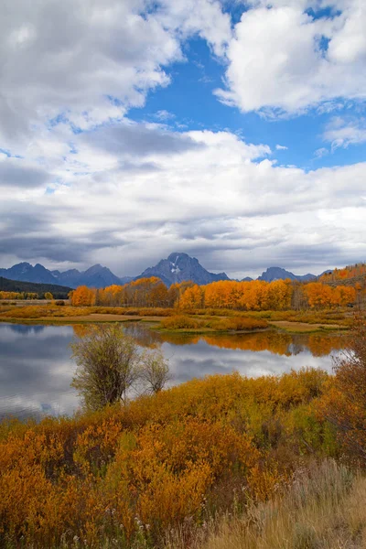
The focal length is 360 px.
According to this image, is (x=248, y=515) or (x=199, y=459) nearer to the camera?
(x=248, y=515)

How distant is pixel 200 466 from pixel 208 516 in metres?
1.35

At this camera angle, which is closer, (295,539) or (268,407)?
(295,539)

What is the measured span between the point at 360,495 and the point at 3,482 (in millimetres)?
5974

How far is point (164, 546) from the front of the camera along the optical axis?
16.6 feet

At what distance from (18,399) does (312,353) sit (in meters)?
29.0

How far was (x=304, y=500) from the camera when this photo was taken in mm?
5918

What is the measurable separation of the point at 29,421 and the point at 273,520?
9.14 meters

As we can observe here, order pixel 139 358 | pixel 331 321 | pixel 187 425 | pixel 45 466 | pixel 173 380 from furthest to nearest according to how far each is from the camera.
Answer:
pixel 331 321 > pixel 173 380 > pixel 139 358 > pixel 187 425 > pixel 45 466

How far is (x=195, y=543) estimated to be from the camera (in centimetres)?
489

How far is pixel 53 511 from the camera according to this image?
571cm

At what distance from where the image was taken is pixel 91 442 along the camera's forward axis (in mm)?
9680

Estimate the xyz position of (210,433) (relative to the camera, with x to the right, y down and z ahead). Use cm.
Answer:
(74, 421, 950)

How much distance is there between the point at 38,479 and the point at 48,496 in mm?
860

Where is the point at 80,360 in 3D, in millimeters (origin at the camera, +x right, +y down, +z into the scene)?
(-4718, 3956, 16547)

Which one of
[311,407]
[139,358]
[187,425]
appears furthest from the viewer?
[139,358]

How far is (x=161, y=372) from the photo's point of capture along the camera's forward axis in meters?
19.4

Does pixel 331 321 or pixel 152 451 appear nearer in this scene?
pixel 152 451

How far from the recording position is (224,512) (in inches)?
245

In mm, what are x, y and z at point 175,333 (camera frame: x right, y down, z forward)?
(-1255, 9520, 57719)

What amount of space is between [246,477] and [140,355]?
12271 millimetres

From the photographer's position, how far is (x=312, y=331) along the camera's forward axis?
58219mm

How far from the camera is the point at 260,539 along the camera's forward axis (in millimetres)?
4500
